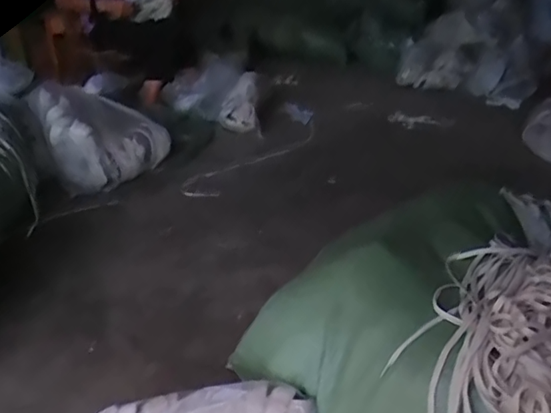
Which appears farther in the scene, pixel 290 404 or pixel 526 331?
pixel 290 404

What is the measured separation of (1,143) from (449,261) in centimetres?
120.5

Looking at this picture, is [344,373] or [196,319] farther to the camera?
[196,319]

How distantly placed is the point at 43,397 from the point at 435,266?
773mm

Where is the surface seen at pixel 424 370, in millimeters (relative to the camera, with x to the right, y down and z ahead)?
(191, 210, 663)

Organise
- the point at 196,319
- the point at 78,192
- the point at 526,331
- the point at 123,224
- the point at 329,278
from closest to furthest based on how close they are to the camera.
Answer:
the point at 526,331 → the point at 329,278 → the point at 196,319 → the point at 123,224 → the point at 78,192

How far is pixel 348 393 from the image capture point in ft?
2.312

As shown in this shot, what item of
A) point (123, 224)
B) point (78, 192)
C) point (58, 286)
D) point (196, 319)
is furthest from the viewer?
point (78, 192)

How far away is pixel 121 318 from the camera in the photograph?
1.261 meters

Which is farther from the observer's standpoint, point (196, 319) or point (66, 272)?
point (66, 272)

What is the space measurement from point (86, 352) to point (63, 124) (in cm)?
82.9

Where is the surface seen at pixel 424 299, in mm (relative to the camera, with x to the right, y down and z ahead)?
(206, 129, 720)

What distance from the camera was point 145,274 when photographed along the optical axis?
1.439m

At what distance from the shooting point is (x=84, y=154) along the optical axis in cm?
174.4

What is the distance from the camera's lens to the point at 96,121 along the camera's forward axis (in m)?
1.865

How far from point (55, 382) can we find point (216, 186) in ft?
3.772

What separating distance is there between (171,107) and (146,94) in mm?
173

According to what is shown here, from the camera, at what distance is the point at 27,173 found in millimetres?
1560

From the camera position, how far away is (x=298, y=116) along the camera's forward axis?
8.102 feet

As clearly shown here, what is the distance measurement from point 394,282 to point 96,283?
94.0 cm

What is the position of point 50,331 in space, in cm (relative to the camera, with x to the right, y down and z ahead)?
(-53.7, 29.9, 127.7)

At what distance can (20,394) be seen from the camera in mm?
1034

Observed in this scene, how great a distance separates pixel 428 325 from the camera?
69.0cm
